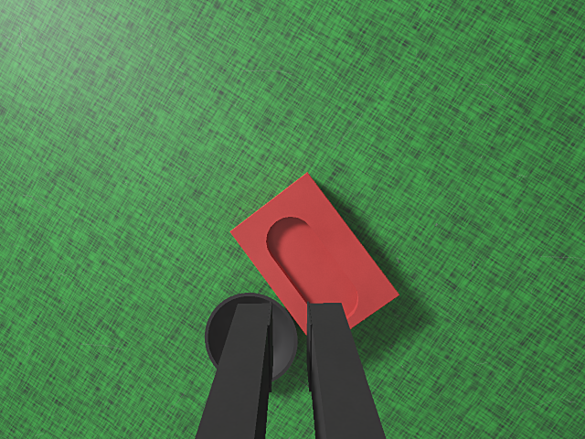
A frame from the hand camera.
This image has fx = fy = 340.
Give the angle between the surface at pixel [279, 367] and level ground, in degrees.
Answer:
~50°.
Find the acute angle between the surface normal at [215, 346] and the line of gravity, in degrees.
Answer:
~51°.
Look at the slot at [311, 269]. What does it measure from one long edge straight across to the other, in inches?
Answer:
~1.5 inches.
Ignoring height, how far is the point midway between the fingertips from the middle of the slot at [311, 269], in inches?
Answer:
~0.4 inches.
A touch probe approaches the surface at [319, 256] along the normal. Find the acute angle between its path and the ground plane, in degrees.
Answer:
~90°.
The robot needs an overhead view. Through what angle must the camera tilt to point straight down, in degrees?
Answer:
~6°.
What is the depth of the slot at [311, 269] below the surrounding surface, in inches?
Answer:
~0.3 inches.
